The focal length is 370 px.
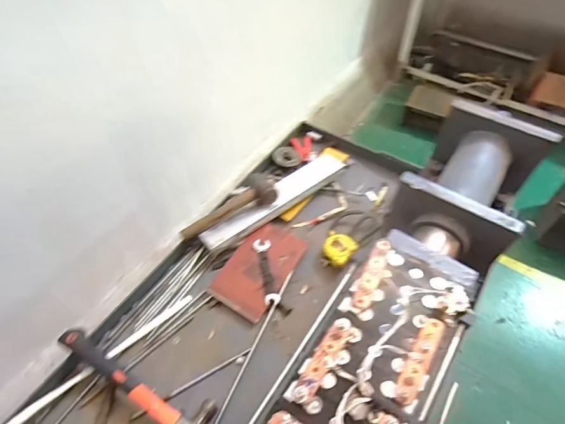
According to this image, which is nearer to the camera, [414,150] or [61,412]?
[61,412]

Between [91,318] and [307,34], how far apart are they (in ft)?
5.087

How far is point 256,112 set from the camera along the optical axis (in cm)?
174.3

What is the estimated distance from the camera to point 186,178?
1538 millimetres

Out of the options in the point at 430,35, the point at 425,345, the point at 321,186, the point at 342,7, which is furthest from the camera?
the point at 430,35

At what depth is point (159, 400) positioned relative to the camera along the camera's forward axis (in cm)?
66.9

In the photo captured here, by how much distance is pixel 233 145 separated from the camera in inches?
67.08

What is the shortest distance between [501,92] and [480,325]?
4.402ft

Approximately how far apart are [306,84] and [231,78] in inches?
18.07

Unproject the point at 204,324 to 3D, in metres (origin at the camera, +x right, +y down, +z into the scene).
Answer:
(-0.165, 0.237, 0.776)

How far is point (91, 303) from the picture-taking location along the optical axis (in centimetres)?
136.9

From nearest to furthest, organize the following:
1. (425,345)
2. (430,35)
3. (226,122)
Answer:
(425,345)
(226,122)
(430,35)

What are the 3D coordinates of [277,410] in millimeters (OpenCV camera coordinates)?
(-5, 215, 400)

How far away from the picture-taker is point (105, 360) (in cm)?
71.4

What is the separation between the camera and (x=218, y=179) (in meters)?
1.670

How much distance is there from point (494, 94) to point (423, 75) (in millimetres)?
411

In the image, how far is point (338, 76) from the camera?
6.638ft

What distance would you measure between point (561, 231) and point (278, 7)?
152.2cm

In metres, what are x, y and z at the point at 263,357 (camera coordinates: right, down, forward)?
(-0.039, 0.291, 0.739)

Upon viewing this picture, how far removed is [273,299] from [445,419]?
885 millimetres

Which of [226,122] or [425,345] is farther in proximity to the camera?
[226,122]

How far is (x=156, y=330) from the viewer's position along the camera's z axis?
0.775 metres

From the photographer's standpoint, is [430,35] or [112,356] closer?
[112,356]
